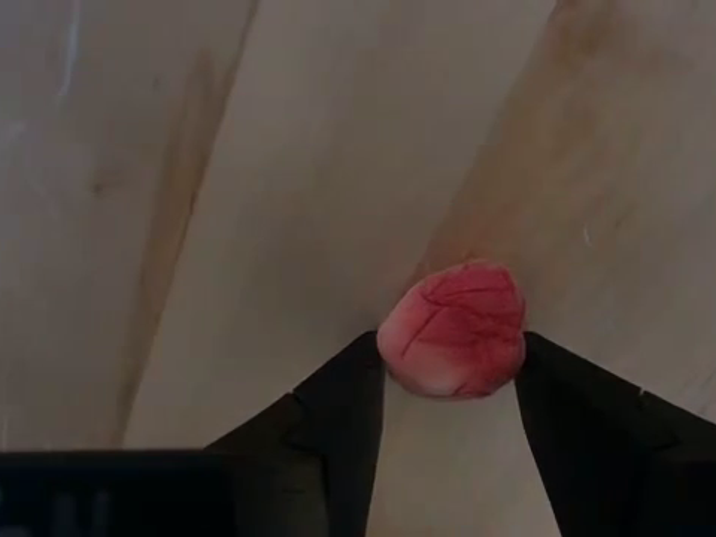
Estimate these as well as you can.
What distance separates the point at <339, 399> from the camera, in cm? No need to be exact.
about 7 cm

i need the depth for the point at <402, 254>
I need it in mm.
about 101 mm

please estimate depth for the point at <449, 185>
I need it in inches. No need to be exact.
about 4 in

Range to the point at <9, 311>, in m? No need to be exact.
about 0.11 m

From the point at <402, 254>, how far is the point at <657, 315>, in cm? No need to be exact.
about 6 cm

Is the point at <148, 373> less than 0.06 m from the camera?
no

